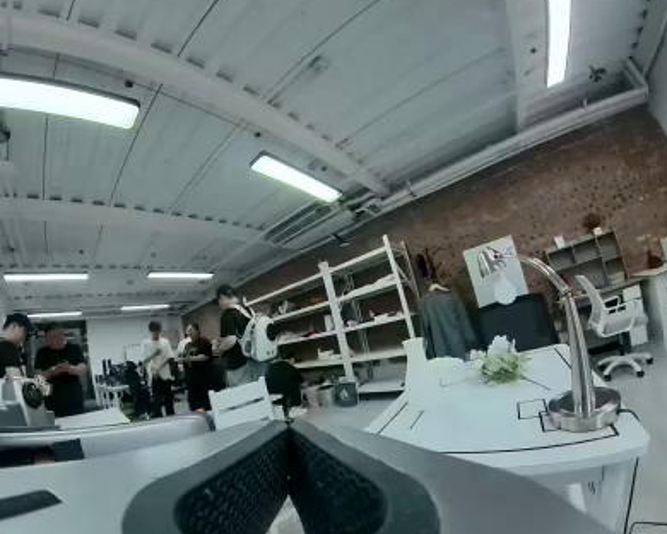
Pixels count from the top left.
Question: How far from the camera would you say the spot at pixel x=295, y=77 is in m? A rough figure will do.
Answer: 1.7

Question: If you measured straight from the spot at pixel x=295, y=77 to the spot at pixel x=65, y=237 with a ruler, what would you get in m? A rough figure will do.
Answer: 3.4

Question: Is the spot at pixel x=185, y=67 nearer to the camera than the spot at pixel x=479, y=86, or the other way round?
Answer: spot at pixel x=185, y=67

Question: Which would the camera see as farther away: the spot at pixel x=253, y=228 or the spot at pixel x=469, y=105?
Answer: spot at pixel x=253, y=228

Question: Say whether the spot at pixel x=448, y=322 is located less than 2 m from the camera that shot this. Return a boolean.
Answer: false

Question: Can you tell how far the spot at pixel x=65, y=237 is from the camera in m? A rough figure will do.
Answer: 2.3

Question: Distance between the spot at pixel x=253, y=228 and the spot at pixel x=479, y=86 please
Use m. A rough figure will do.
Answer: 3.5

